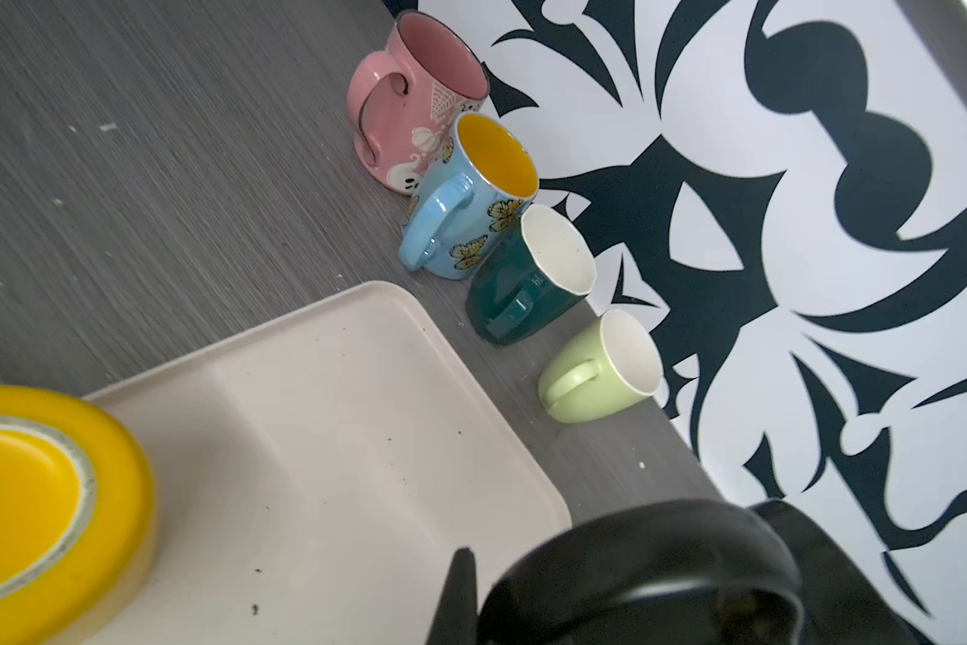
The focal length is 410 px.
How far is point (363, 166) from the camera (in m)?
0.399
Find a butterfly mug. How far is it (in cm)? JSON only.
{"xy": [476, 191], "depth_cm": 31.7}
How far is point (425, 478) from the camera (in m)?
0.306
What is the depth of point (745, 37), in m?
0.399
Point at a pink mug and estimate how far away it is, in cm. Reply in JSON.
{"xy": [403, 110], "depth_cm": 34.0}
